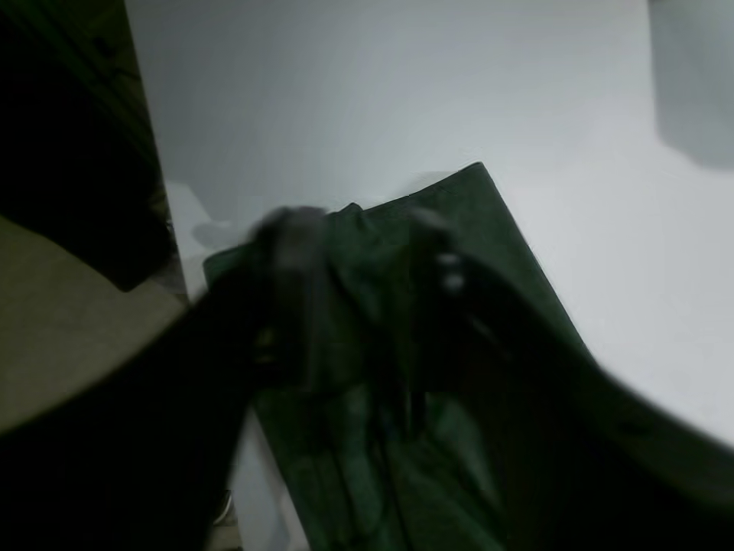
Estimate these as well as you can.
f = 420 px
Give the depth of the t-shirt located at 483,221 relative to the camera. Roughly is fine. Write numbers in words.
Twenty-nine centimetres
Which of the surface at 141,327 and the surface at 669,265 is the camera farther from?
The surface at 141,327
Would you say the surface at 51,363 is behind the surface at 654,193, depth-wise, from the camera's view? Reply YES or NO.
YES
